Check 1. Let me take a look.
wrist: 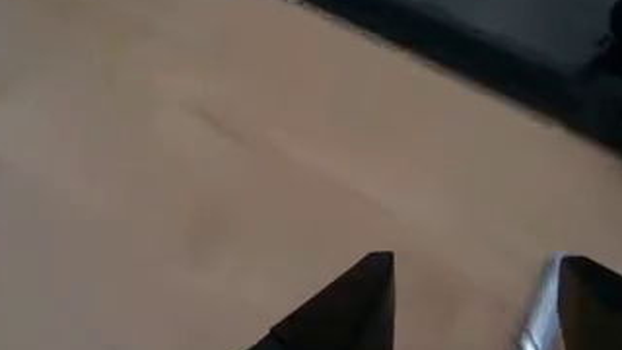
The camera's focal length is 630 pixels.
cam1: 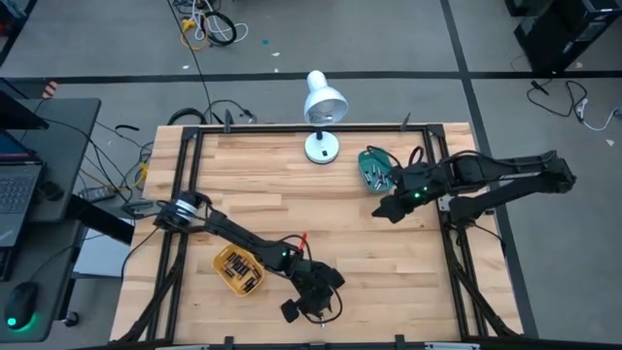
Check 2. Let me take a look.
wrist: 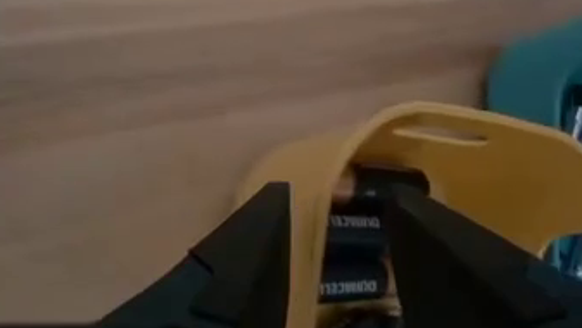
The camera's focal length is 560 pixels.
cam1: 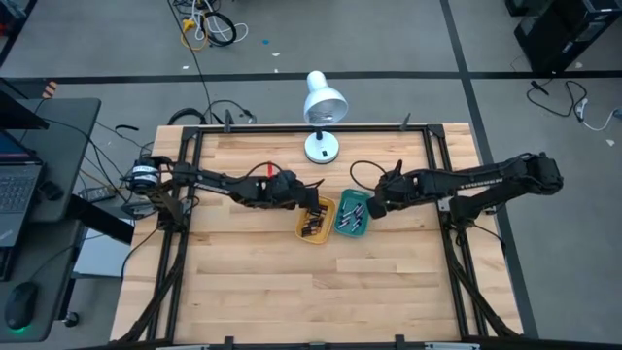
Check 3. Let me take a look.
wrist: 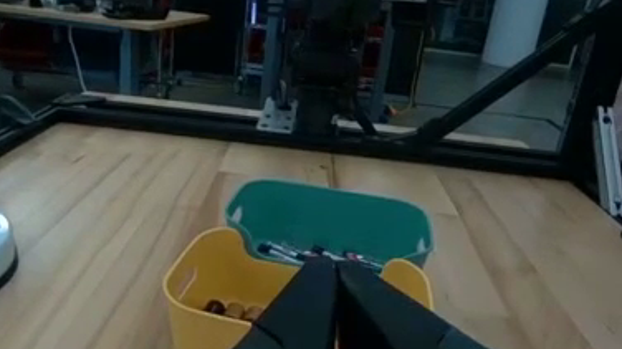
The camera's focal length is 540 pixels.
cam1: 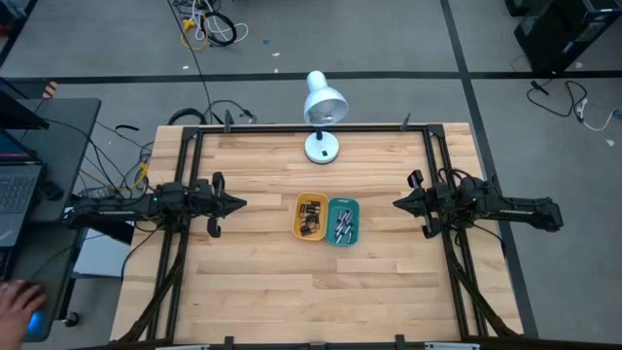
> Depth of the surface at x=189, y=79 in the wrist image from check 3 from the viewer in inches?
about 156.3 inches
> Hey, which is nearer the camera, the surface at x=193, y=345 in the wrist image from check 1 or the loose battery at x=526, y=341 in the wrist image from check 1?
the loose battery at x=526, y=341 in the wrist image from check 1
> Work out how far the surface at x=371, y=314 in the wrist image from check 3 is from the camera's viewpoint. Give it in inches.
about 3.1 inches
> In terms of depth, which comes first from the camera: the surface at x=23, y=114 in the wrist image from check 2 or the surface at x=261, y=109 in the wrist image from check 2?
the surface at x=23, y=114 in the wrist image from check 2
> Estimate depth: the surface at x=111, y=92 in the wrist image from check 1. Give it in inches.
about 9.2 inches
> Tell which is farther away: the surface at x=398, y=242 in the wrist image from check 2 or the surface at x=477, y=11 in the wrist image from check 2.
the surface at x=477, y=11 in the wrist image from check 2
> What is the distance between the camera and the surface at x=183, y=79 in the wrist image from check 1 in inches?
about 9.0 inches
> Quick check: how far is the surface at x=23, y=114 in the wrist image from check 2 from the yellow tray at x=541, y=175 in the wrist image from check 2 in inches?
about 5.8 inches
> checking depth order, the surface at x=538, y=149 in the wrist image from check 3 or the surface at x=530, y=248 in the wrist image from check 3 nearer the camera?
the surface at x=530, y=248 in the wrist image from check 3
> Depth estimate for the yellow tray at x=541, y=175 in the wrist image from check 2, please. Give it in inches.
about 6.8 inches
